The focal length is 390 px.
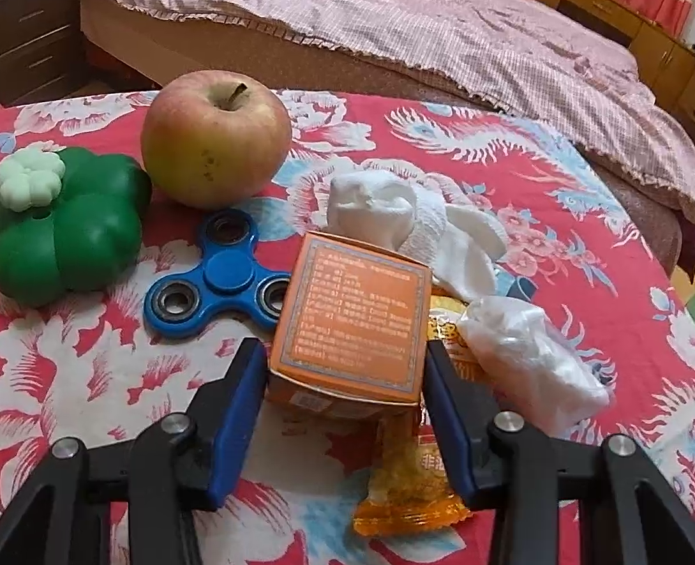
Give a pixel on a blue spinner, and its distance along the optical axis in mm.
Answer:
[219, 285], 155 mm

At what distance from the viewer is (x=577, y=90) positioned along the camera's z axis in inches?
22.09

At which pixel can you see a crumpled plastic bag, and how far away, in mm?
(531, 361), 120 mm

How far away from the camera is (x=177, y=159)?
0.15 meters

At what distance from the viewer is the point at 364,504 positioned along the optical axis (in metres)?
0.12

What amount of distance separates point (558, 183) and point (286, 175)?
0.711 ft

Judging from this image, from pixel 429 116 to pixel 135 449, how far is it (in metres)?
0.31

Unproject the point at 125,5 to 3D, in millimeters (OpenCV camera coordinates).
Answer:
(-639, -768, 773)

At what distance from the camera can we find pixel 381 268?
12.1 centimetres

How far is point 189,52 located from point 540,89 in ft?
2.63

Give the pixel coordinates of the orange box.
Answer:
(352,316)

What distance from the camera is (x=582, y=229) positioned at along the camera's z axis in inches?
9.84

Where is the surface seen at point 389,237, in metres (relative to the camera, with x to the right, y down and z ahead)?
(0.017, -0.018, 0.155)

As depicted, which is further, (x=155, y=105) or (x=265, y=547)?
(x=155, y=105)

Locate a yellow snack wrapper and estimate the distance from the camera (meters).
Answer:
(409,489), 0.115 meters

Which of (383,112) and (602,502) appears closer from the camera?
(602,502)

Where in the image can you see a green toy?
(65,233)

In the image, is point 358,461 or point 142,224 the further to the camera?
point 142,224

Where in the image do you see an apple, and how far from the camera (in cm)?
(216, 138), 14.6 cm

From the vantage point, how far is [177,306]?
15.2 cm

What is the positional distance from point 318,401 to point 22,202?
0.493 feet

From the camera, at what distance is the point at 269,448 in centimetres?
13.1

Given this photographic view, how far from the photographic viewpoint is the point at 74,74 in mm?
1062
